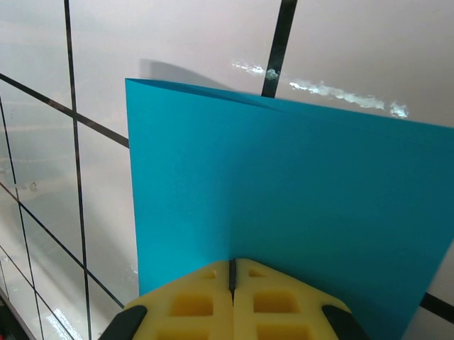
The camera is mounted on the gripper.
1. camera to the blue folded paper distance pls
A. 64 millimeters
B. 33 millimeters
A.
